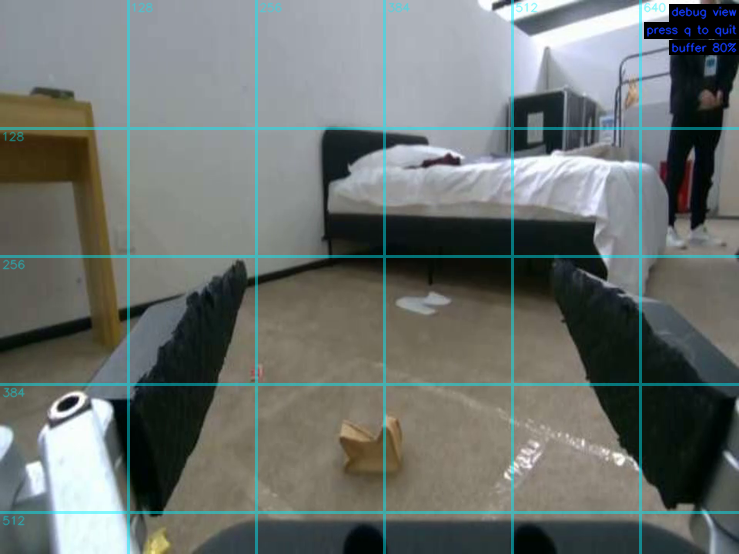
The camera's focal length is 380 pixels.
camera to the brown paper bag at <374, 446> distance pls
Approximately 0.86 metres
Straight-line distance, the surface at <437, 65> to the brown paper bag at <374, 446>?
Approximately 3.79 metres
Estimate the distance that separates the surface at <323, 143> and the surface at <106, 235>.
Approximately 1.69 metres
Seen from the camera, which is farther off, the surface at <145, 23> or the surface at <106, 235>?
The surface at <145, 23>
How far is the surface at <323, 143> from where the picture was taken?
Approximately 2.94 metres
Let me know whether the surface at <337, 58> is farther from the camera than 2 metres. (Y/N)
Y
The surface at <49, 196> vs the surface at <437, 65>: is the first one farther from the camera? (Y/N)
N
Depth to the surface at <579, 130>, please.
Approximately 5.17 metres
